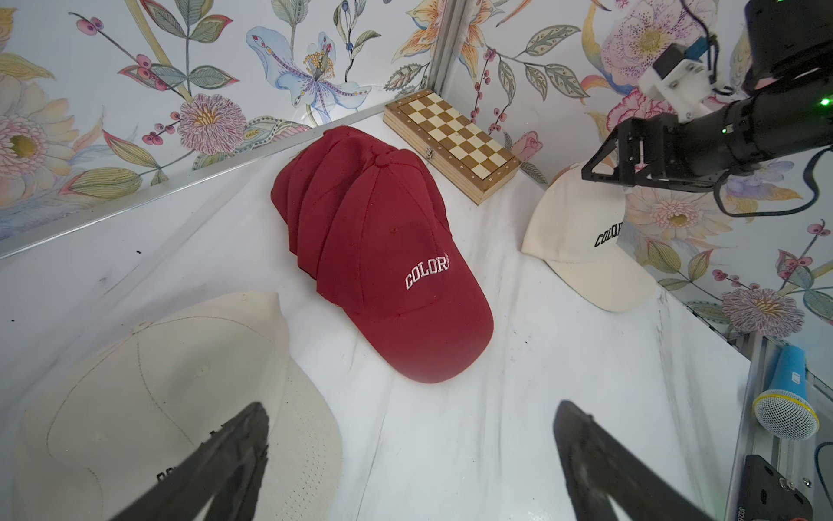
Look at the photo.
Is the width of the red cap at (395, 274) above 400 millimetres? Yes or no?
no

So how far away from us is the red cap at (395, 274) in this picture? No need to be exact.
299 millimetres

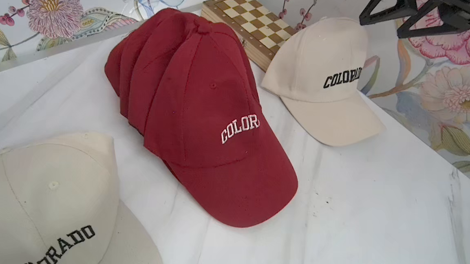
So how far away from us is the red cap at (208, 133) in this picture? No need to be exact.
323 millimetres

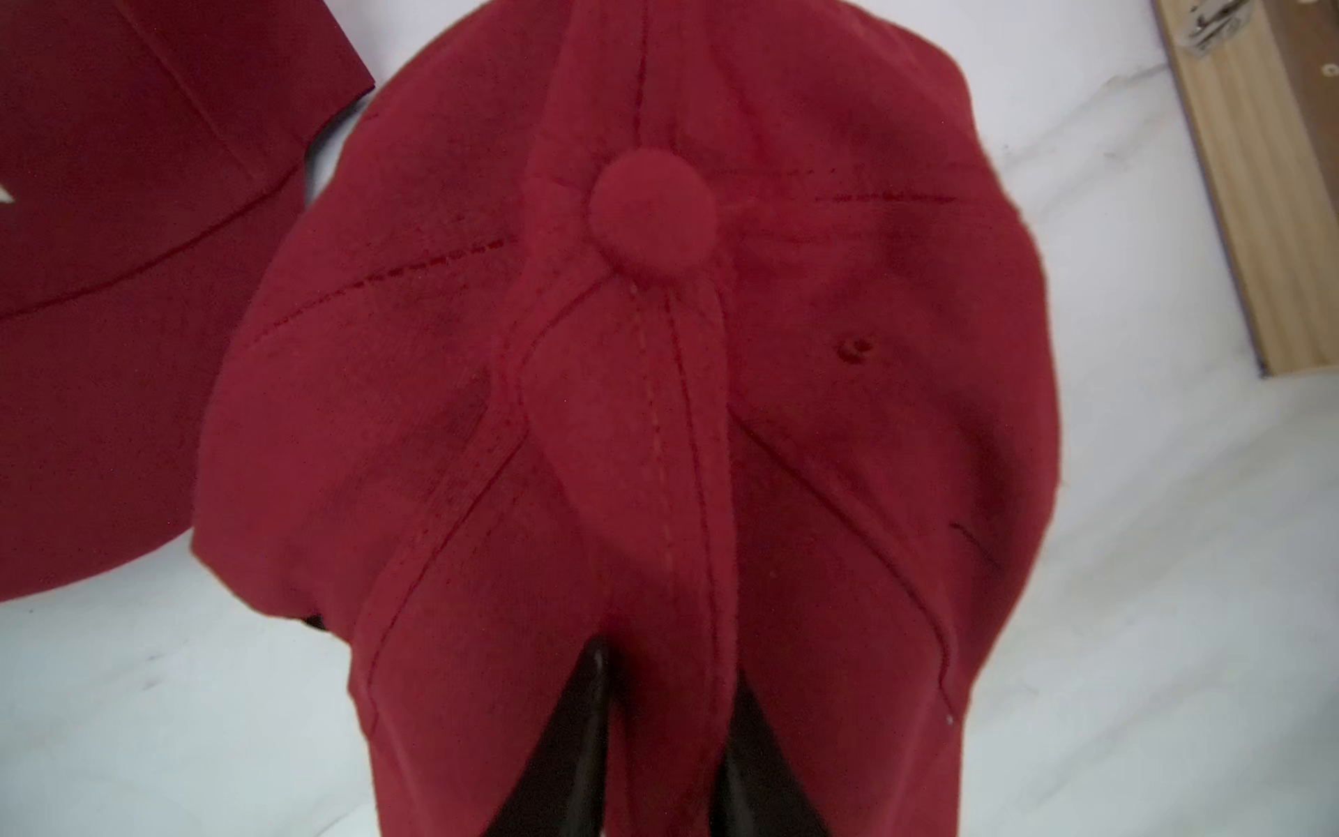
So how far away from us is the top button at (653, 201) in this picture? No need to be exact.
73 millimetres

